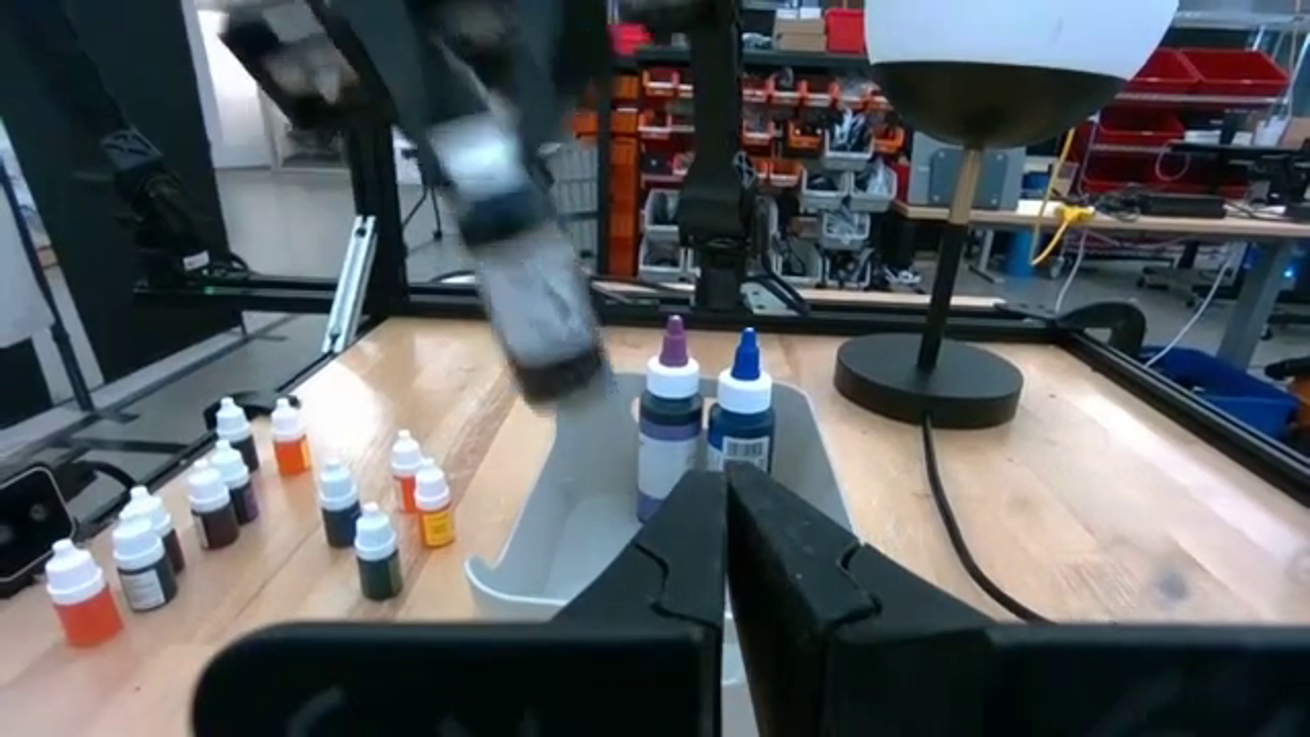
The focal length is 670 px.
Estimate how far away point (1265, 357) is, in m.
2.698
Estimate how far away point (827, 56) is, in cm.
204.6
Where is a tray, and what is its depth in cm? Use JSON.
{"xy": [576, 529], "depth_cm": 36.9}
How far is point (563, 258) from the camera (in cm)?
22.3
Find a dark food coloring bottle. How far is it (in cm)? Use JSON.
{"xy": [375, 533], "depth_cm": 31.2}
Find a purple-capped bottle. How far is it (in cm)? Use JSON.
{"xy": [670, 412], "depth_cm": 34.0}
